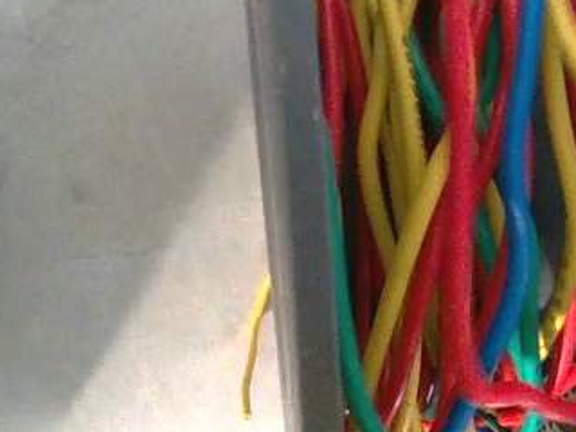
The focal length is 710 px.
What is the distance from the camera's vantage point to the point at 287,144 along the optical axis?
0.193 ft

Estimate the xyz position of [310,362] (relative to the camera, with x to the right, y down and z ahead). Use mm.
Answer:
(2, 13, 60)

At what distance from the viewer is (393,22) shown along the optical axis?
0.338 feet

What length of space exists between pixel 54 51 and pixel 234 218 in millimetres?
77

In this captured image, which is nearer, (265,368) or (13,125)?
(13,125)

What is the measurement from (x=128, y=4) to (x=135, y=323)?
0.10 meters

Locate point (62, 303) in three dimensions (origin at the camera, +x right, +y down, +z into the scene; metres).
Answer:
(-0.070, 0.027, 0.222)

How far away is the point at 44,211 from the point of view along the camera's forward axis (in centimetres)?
22.0

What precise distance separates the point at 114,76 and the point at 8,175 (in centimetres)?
4.5

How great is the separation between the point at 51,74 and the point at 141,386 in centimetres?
10.2

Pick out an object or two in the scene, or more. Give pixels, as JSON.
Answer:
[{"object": "cables", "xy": [479, 200]}]

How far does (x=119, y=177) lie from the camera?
0.23 m

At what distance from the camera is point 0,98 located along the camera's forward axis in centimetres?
21.5

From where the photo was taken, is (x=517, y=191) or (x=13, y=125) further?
(x=13, y=125)

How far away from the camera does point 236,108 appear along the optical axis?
0.818 ft

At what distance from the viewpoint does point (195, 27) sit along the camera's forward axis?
243mm

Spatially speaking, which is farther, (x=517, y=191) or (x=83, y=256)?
(x=83, y=256)

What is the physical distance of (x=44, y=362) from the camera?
0.719ft
